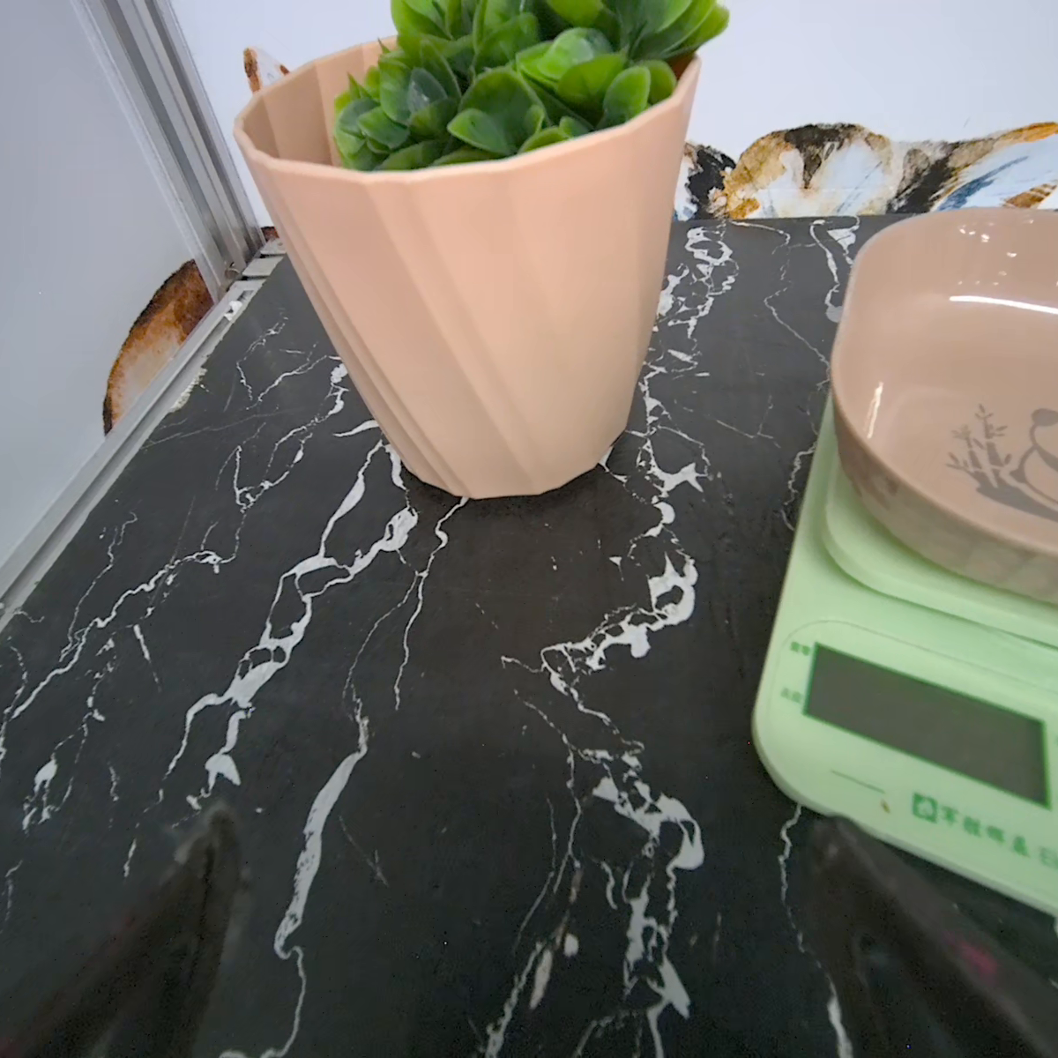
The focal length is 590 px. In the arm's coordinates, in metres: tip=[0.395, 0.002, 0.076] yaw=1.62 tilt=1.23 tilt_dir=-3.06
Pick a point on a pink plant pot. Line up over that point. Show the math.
Pink plant pot: at (478, 302)
Spot straight below the gripper: (548, 940)
Error right in the image ≈ -0.010 m
Error up in the image ≈ 0.116 m
Image right, in the arm's axes = (cos(yaw), sin(yaw)) = (cos(1.62), sin(1.62)) = (-0.049, 0.999)
Image up, in the arm's axes = (-sin(yaw), cos(yaw)) = (-0.999, -0.049)
Move = error right · image right + error up · image up = -0.010 · (-0.049, 0.999) + 0.116 · (-0.999, -0.049) = (-0.115, -0.016) m
Target = tip + move = (0.395, 0.002) + (-0.115, -0.016) = (0.280, -0.014) m
Distance to move = √((-0.115)² + (-0.016)²) = 0.116 m
Lined up to begin with (within 0.02 m)? 0.116 ≥ 0.02, so no
